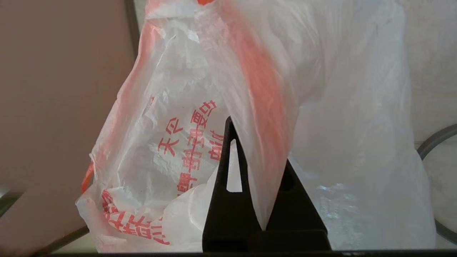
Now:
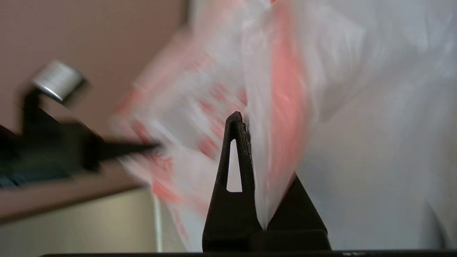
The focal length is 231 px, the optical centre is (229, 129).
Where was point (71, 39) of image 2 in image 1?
[21, 82]
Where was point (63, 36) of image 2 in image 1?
[11, 81]
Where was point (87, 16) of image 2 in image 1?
[32, 56]
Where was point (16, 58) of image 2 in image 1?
out of view
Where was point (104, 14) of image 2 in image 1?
[49, 51]
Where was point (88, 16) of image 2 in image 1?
[32, 56]
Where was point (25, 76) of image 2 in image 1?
out of view
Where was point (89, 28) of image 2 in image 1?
[37, 67]
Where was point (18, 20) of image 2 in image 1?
out of view
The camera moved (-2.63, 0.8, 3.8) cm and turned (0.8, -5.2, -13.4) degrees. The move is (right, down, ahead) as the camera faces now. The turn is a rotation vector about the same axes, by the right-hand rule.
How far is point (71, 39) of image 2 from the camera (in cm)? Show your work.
In image 1: (21, 82)
Lens distortion: small
With the camera's turn undone = (21, 82) rotated by (-0.8, 5.2, 13.4) degrees = (71, 47)
Disparity in y = 47 − 39 = 8 px, too small to triangulate
Estimated depth ≈ 56.8 cm
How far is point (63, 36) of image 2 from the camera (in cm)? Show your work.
In image 1: (11, 81)
Lens distortion: small
With the camera's turn undone = (11, 81) rotated by (-0.8, 5.2, 13.4) degrees = (63, 45)
Disparity in y = 45 − 36 = 9 px, too small to triangulate
Estimated depth ≈ 55.4 cm
